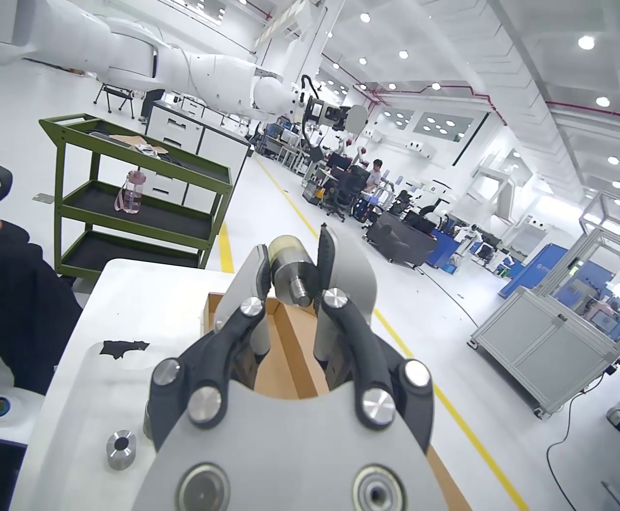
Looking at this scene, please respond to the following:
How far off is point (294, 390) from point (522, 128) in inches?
236.02

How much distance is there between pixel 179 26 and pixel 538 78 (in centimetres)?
690.7

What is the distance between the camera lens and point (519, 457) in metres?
1.362

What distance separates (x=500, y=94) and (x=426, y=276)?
130.80 inches

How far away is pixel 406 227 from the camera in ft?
11.576

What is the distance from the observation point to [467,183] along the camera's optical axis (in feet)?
17.428

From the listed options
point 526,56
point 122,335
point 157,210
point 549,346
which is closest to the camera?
point 122,335

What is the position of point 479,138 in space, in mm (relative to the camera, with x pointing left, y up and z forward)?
(-4020, 2409, 5095)

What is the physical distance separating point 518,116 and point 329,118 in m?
5.385

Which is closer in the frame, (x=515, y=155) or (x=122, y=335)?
(x=122, y=335)

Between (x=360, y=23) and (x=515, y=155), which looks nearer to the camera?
(x=360, y=23)

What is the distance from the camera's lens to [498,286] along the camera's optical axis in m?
5.355

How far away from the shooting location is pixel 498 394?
1.873 m

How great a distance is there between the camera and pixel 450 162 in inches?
218.97

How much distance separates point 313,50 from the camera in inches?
150.95

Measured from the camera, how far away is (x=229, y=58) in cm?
49.1

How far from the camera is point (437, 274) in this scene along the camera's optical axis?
13.828 feet

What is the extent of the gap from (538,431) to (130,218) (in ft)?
10.793

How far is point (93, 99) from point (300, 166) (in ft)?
13.726

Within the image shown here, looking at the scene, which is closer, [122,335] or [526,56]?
[122,335]

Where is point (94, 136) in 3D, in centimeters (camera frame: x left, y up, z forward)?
(75.6, 38.7, 79.2)

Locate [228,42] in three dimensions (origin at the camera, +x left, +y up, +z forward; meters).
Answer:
(1.807, 4.803, 5.323)

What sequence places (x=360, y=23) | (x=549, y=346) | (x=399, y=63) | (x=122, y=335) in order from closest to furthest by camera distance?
(x=122, y=335) < (x=549, y=346) < (x=360, y=23) < (x=399, y=63)
